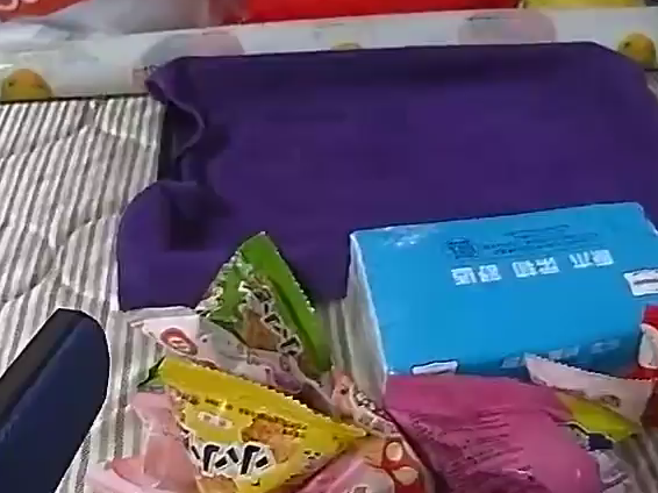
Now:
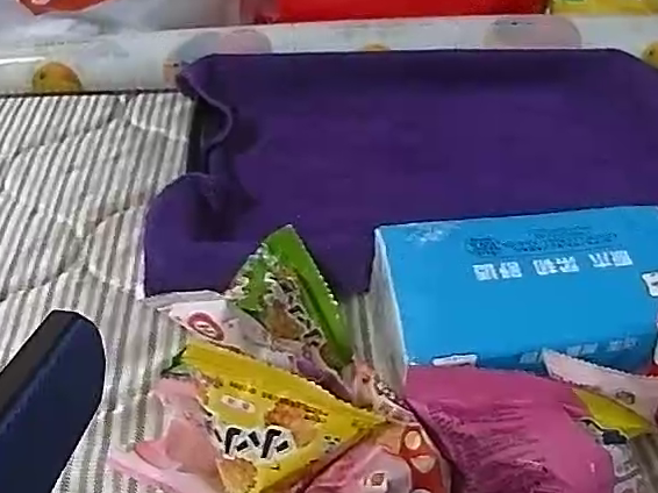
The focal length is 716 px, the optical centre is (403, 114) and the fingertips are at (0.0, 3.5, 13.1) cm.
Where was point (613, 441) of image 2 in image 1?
[599, 446]
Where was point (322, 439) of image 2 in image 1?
[302, 454]
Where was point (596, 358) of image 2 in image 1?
[580, 361]
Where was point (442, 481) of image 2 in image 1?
out of view
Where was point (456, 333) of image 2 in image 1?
[436, 339]
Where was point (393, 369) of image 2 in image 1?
[372, 378]
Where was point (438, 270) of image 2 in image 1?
[416, 274]
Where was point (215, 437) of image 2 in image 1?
[193, 454]
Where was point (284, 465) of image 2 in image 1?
[264, 481]
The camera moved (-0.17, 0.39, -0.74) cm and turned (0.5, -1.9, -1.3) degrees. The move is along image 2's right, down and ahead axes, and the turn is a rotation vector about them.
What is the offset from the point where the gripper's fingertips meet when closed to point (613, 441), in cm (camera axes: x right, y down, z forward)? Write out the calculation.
Match in image 1: (599, 446)
Lens distortion: significant, but it mostly cancels in the depth
Corrected for the turn = (599, 446) rotated by (-0.5, 1.9, 1.3) degrees = (618, 462)
Disparity in y = 462 - 441 = 21 px
Pixels from centre = 462 - 114 = 348 px
Depth = (focal length × move down - pixels from centre × move ahead) / disparity = (716 × 0.39 - 348 × (-0.74)) / 21 = (279.24 - (-257.52)) / 21 = 536.76 / 21 = 25.6 cm
Right of the camera ≈ 8.4 cm
Down from the camera ≈ 13.1 cm
From the fingertips = (right, down, depth) - fingertips = (8.4, 13.1, 25.6) - (0.0, 3.5, 13.1) = (8.4, 9.6, 12.5) cm
Is that point where the fingertips would close? no
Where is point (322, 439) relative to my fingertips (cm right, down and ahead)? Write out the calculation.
Match in image 1: (302, 454)
Lens distortion: too large to triangulate
Depth by eye ≈ 23.5 cm
Right of the camera ≈ -2.9 cm
Down from the camera ≈ 11.6 cm
From the fingertips = (right, down, depth) - fingertips = (-2.9, 11.6, 23.5) - (0.0, 3.5, 13.1) = (-2.9, 8.1, 10.4) cm
Is that point where the fingertips would close? no
